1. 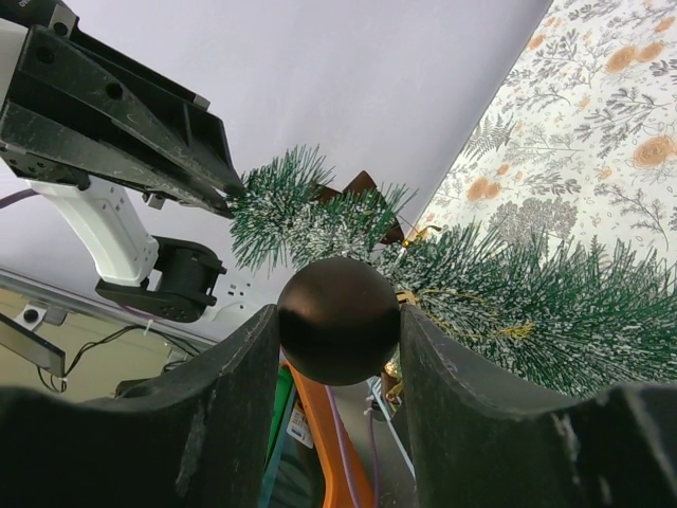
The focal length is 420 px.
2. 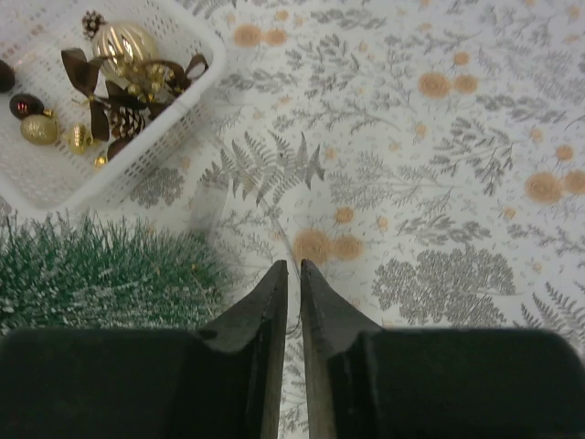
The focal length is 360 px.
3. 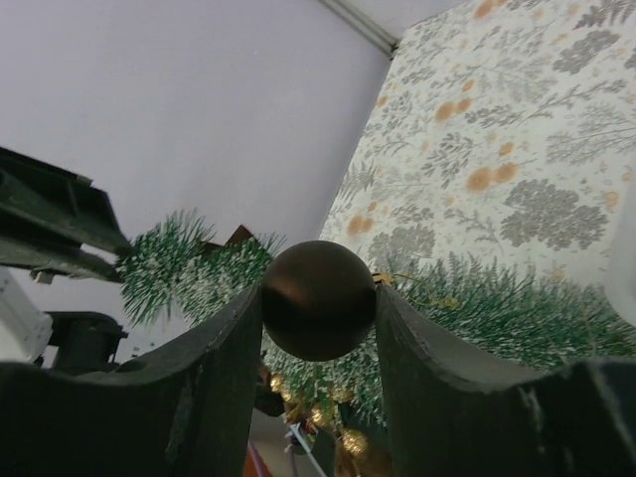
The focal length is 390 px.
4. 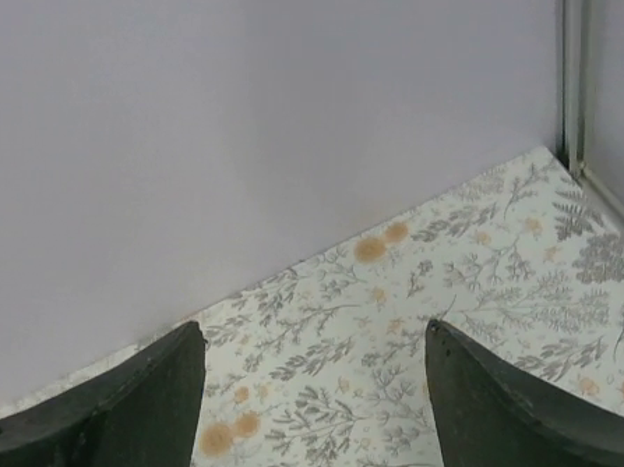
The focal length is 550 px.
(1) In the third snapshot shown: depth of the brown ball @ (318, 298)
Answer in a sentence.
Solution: I'd say 134 millimetres.
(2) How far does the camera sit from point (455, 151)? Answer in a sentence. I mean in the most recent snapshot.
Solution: Its depth is about 652 millimetres.
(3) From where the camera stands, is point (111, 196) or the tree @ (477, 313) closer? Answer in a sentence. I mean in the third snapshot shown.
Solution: The closer one is the tree @ (477, 313).
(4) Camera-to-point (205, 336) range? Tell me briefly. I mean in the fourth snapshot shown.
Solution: Depth: 705 millimetres.
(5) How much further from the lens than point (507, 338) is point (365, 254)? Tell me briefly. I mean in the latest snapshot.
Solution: About 126 millimetres.
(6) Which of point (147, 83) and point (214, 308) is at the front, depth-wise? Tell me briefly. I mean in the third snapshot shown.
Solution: Closer: point (214, 308)
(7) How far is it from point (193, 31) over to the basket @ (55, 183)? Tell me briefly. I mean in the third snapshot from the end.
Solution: Looks like 266 millimetres.
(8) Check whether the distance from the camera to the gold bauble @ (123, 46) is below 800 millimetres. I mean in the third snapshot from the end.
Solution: Yes.
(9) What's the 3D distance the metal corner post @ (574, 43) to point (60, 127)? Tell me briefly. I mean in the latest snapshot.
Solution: Best guess: 500 millimetres.
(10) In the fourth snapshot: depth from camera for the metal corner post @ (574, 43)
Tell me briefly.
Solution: Approximately 557 millimetres.
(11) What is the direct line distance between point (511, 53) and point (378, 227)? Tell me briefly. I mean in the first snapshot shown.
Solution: Close to 835 millimetres.
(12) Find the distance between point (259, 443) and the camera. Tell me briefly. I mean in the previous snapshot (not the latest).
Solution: Somewhere near 722 millimetres.
